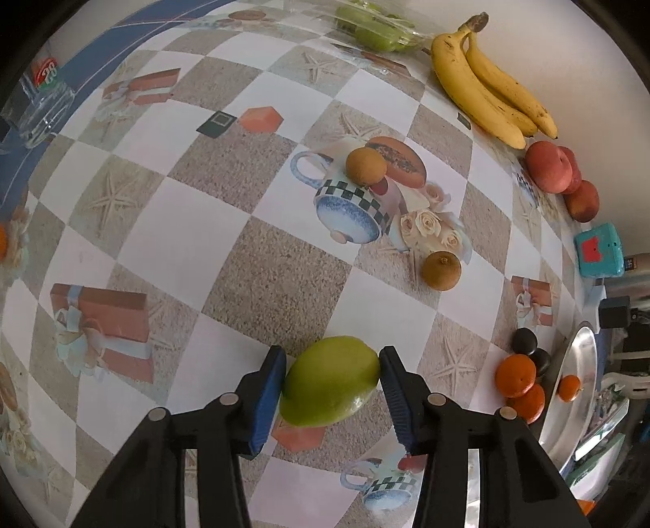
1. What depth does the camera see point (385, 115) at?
~0.171 metres
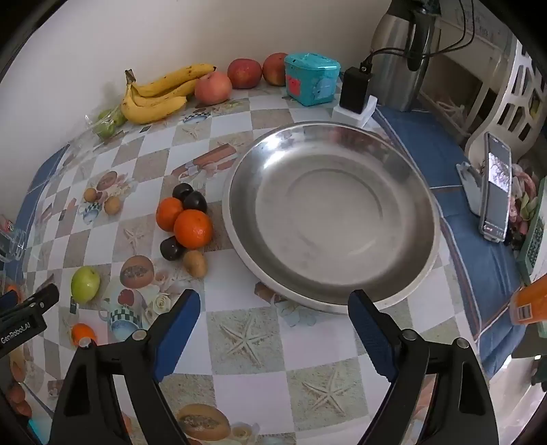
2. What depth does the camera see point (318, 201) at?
~0.232 metres
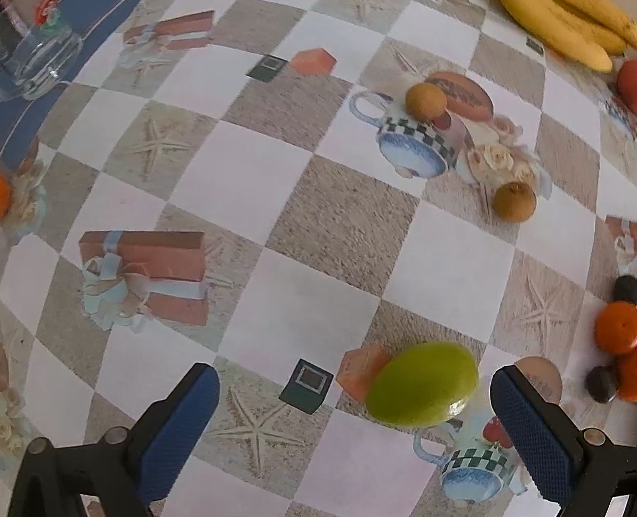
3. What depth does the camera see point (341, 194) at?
~0.180 metres
